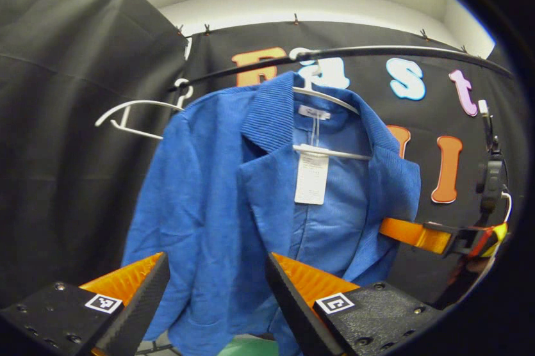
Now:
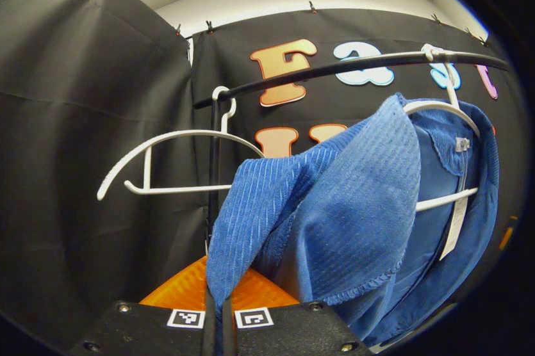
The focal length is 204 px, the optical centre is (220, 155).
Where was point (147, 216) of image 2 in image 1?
[125, 174]
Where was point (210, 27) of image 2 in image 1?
[207, 29]
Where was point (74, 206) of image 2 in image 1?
[75, 154]
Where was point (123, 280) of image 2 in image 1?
[95, 223]
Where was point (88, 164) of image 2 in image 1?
[91, 124]
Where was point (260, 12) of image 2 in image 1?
[252, 20]
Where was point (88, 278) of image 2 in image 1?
[70, 210]
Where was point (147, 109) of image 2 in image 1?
[142, 91]
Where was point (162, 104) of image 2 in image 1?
[155, 89]
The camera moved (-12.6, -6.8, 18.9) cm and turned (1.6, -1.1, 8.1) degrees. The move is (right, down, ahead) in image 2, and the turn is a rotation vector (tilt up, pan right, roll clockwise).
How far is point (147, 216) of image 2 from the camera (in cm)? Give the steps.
Match in image 1: (125, 174)
Lens distortion: too large to triangulate
Estimated depth ≈ 61.6 cm
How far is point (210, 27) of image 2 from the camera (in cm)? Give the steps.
Match in image 1: (207, 29)
Lens distortion: too large to triangulate
Estimated depth ≈ 91.3 cm
